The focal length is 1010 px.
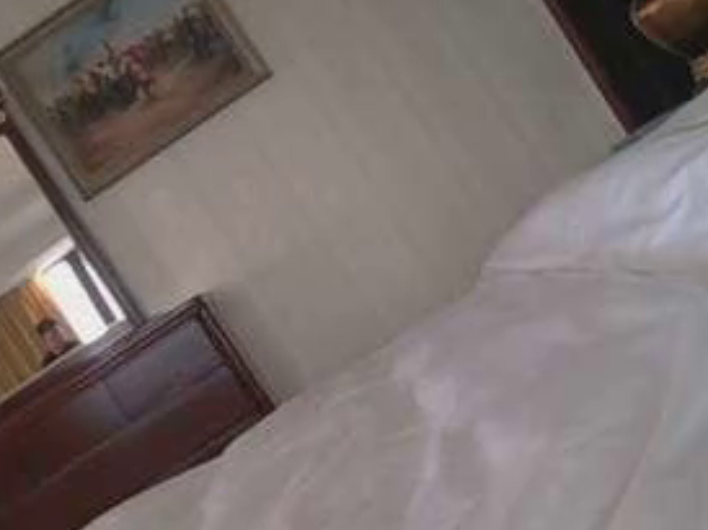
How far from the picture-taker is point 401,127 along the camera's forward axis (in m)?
3.653

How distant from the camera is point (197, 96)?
11.768 feet

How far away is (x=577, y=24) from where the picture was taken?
3.591 meters

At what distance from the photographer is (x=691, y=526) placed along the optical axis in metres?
0.440

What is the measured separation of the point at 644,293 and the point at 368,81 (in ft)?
9.313

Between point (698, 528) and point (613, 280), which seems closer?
point (698, 528)

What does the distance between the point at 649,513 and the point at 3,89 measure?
340.8 centimetres

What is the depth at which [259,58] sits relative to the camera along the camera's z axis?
3.612 m

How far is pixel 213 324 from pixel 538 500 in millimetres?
2596

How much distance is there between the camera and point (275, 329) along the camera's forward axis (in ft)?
11.802

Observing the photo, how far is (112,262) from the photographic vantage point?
3.544m

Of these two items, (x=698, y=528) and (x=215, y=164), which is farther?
(x=215, y=164)

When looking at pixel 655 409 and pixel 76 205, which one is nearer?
pixel 655 409

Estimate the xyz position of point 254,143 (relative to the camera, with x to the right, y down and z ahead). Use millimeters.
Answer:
(-356, -426, 3607)

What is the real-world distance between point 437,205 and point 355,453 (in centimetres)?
273.2

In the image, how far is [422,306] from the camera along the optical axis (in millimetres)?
3637

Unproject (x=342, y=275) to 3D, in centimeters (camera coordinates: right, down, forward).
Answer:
(-4.6, 4.0, 362.3)

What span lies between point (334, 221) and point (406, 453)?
2.790 metres

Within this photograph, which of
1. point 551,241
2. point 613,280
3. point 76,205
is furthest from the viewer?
point 76,205

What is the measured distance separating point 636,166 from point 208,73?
261.7 cm

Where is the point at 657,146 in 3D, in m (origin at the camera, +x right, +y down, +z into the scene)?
(0.332, -0.129, 1.162)

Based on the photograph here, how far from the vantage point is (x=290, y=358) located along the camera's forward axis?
3599mm

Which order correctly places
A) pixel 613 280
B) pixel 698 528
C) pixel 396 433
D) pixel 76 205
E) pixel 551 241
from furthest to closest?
pixel 76 205, pixel 551 241, pixel 613 280, pixel 396 433, pixel 698 528
